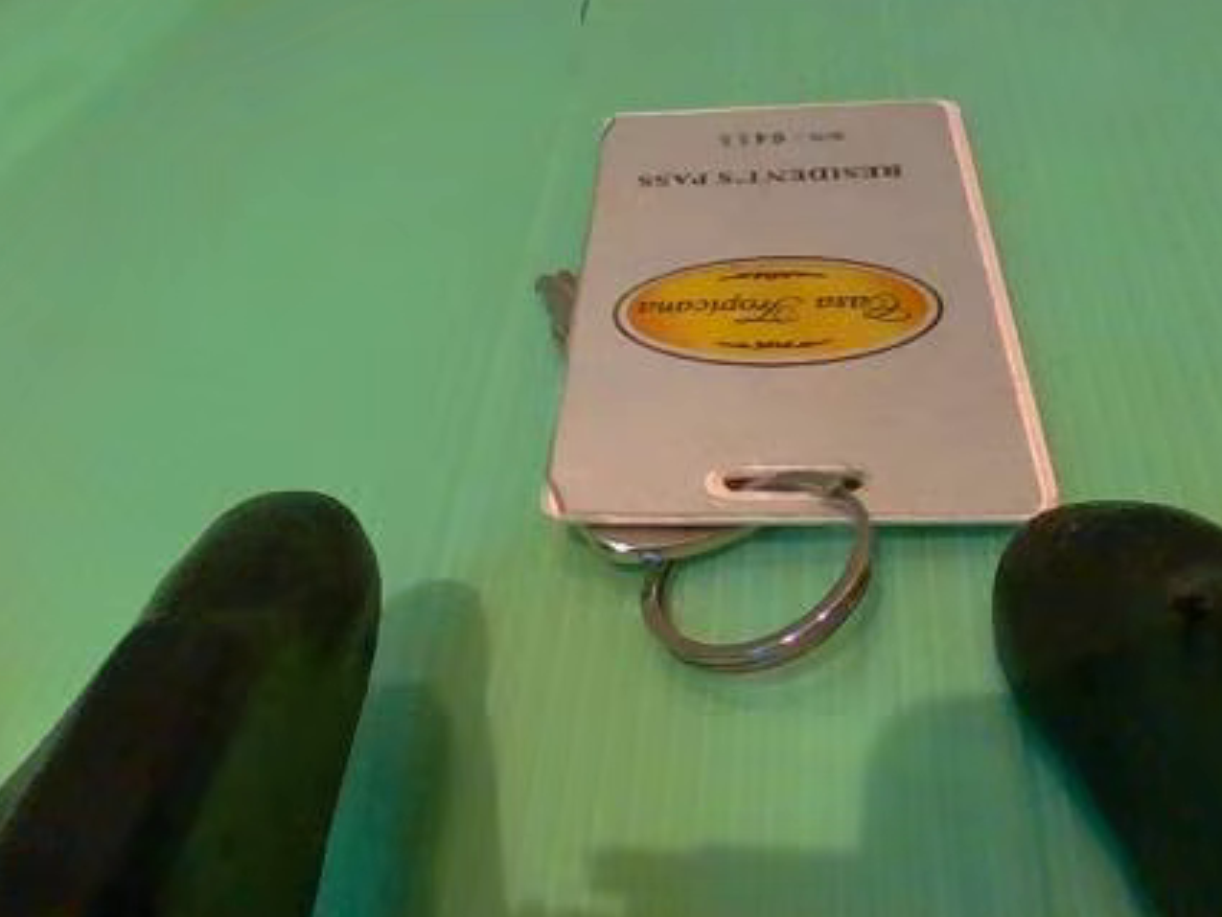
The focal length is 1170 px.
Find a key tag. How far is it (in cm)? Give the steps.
Pixel: (783, 329)
Endpoints: (556, 427), (1007, 311)
Size in pixels = sqrt((1007 - 556)**2 + (427 - 311)**2) = 466 px
True size ~ 5.3 cm
Distance = focal length * true size / size in pixels = 1170 * 5.3 / 466 = 13.3 cm
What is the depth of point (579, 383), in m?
0.133
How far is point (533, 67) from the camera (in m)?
0.198
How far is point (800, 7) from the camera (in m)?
0.197
